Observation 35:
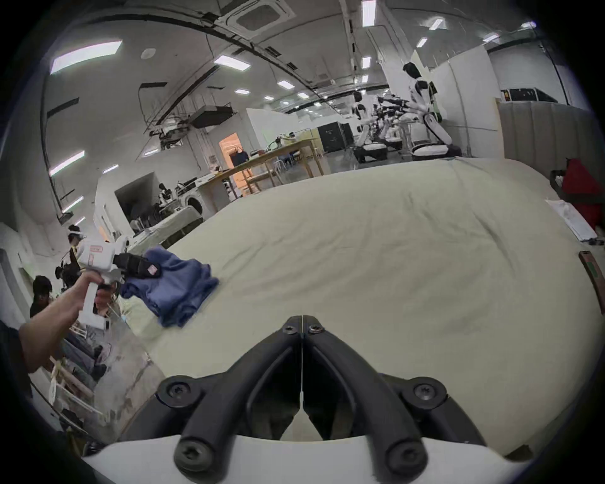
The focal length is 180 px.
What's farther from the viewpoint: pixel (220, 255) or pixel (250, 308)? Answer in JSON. {"value": "pixel (220, 255)"}
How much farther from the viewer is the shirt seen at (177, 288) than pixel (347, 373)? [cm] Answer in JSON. {"value_cm": 25.2}
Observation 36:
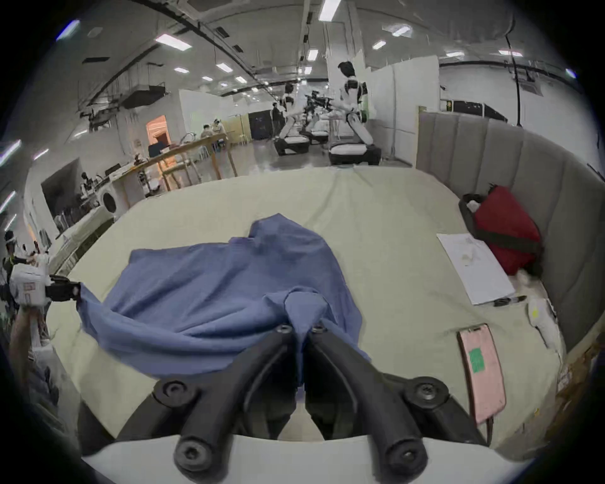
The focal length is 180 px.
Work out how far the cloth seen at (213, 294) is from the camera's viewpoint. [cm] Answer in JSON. {"value_cm": 29.1}
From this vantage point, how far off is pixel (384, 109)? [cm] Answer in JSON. {"value_cm": 239.1}
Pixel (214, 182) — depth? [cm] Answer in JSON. {"value_cm": 94.9}
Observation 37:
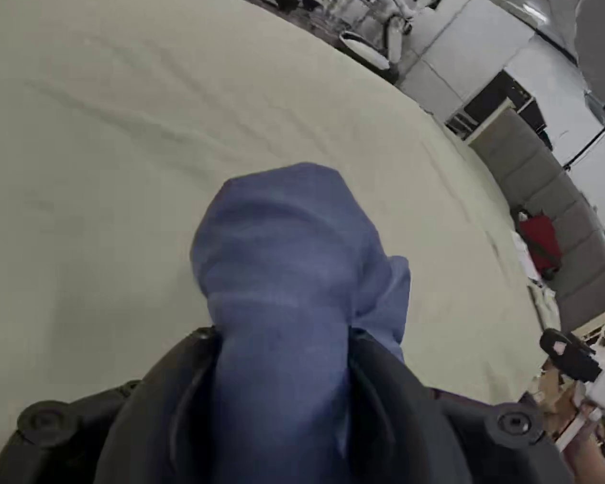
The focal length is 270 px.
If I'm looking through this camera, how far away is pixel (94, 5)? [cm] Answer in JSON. {"value_cm": 25.2}
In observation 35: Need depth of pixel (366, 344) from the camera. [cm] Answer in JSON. {"value_cm": 17.1}
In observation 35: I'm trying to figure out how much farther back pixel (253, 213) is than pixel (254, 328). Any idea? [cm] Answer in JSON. {"value_cm": 57.6}
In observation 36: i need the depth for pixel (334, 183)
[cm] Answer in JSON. {"value_cm": 69.3}
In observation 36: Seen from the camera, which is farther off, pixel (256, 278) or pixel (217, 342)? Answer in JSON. {"value": "pixel (256, 278)"}
